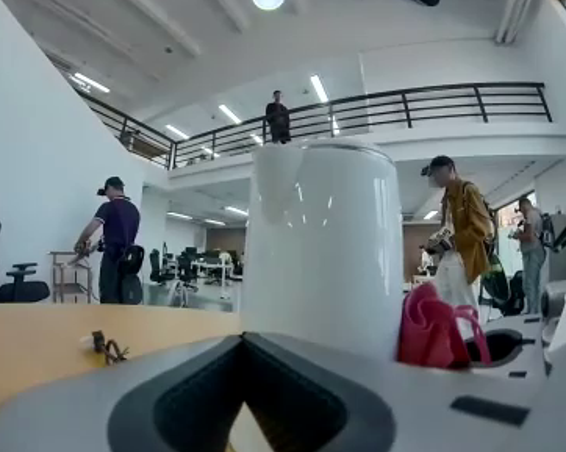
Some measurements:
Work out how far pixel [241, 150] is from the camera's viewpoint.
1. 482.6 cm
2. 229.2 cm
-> 1
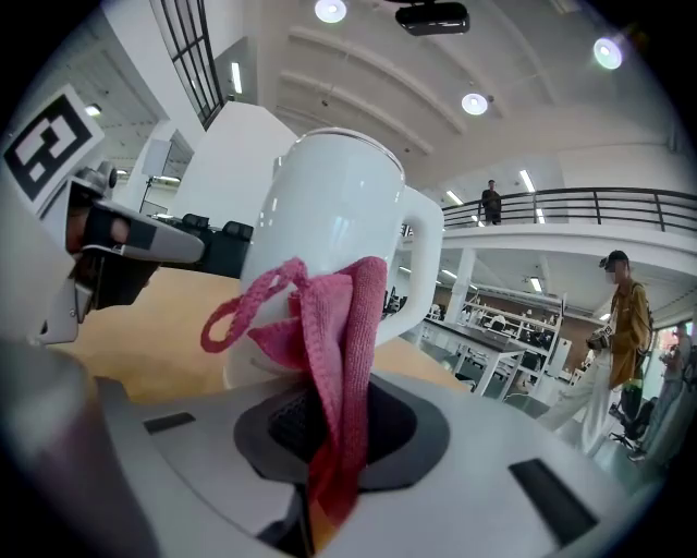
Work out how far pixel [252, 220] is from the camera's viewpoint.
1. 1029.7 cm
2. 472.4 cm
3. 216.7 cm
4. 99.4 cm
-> 3
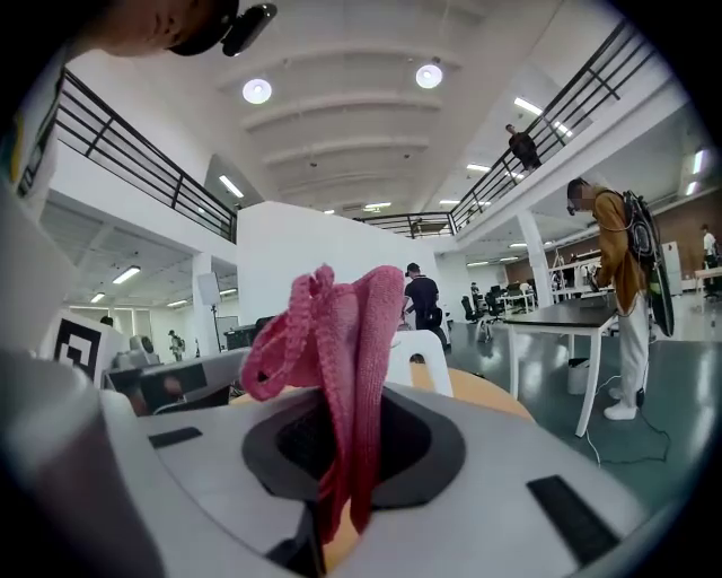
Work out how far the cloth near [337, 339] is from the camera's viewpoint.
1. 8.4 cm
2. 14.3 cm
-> 1
